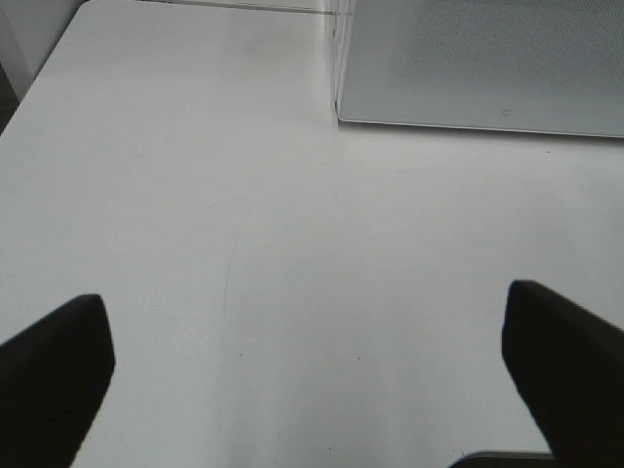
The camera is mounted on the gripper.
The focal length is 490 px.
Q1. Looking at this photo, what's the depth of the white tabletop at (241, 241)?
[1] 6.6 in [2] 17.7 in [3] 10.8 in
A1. [2] 17.7 in

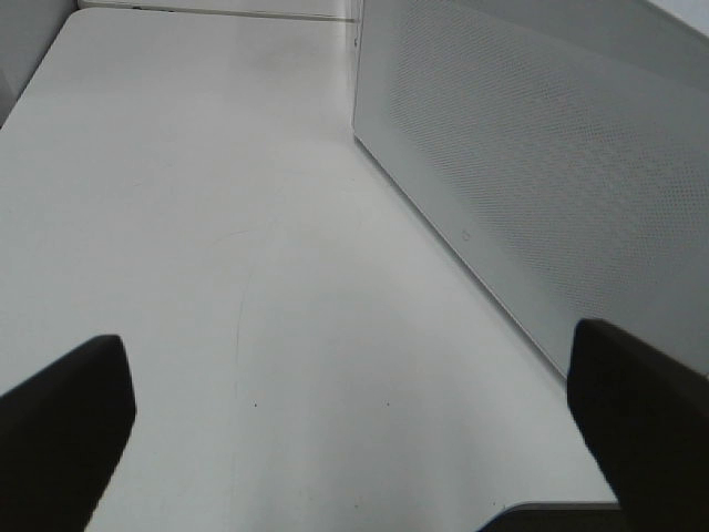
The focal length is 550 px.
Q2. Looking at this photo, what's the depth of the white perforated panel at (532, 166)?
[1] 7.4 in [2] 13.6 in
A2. [2] 13.6 in

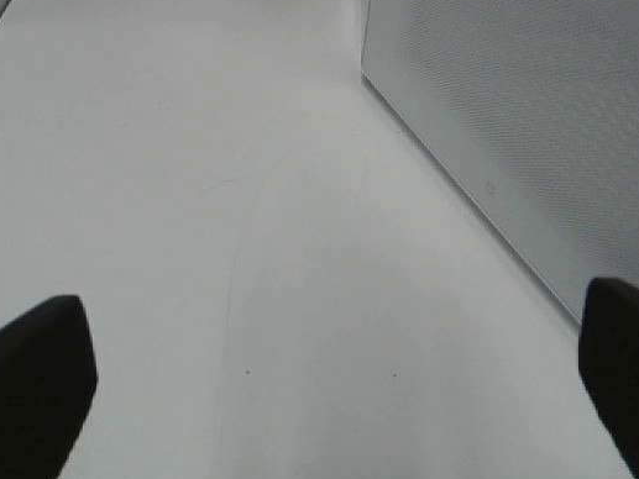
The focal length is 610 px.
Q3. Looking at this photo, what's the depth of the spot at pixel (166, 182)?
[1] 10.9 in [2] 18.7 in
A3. [2] 18.7 in

